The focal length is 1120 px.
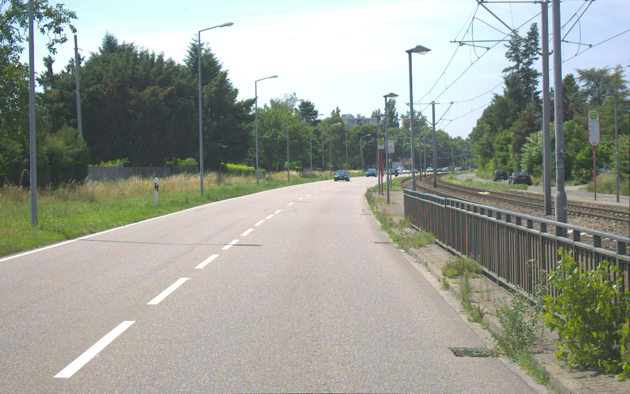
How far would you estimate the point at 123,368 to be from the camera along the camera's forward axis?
27.6ft

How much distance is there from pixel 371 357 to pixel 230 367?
1234mm

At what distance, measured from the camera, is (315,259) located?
59.6 ft

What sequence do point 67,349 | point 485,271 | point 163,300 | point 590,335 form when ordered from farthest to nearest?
point 485,271 → point 163,300 → point 67,349 → point 590,335

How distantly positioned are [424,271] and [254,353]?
7.39m

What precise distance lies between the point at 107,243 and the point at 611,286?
49.5ft

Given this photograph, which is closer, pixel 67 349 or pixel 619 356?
pixel 619 356

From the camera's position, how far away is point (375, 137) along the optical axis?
2920 inches

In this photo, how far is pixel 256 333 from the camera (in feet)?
33.9

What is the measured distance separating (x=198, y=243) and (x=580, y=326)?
14.5 metres

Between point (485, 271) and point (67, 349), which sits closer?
point (67, 349)

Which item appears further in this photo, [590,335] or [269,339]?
[269,339]

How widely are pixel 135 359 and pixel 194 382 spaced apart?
1.02 m

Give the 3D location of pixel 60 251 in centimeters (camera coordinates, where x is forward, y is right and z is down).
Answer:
(1995, -447, 102)

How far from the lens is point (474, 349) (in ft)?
31.2

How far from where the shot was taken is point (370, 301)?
41.9 feet

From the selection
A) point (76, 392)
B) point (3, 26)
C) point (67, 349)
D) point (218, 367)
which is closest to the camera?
point (76, 392)

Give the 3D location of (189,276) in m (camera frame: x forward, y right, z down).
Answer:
(15.36, -1.69, 1.13)

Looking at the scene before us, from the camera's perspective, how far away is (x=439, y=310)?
39.8 feet

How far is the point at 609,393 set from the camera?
23.5ft

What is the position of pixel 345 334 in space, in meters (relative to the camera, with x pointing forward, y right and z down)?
(10.33, 0.30, 1.29)

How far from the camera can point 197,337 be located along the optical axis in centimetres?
1004

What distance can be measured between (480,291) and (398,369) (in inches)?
169
